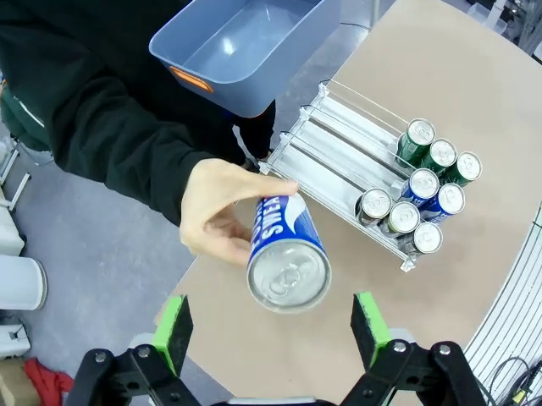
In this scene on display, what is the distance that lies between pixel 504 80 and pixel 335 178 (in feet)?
1.836

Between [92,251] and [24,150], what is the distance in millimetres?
1371

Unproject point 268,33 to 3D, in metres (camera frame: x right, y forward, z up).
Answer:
(-0.006, 0.464, 0.293)

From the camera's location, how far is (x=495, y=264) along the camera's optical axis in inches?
20.67

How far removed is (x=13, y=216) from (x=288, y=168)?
259.6 cm

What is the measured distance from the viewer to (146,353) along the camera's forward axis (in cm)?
9.2

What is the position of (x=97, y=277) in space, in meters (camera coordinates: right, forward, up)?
(-1.100, 1.667, -0.459)

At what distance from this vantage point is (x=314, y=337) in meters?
0.574

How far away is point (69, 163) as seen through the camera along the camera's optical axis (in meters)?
0.379

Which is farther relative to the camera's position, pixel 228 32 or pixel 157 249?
pixel 157 249

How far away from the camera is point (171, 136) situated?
319 millimetres

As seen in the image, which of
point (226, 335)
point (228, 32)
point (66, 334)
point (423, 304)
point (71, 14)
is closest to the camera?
point (71, 14)

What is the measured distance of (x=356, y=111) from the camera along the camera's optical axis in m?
0.651

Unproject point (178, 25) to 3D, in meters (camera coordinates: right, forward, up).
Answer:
(-0.148, 0.406, 0.282)

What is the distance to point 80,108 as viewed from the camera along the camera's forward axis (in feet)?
1.175

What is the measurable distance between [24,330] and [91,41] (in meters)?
2.465

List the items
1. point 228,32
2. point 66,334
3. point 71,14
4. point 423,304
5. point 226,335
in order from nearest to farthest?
point 71,14
point 228,32
point 423,304
point 226,335
point 66,334

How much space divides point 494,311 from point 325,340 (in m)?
0.475

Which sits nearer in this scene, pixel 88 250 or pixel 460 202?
pixel 460 202

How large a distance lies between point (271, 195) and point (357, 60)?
0.580 m

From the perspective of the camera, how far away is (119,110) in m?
0.360

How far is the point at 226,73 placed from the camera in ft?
1.503

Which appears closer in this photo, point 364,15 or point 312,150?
point 312,150
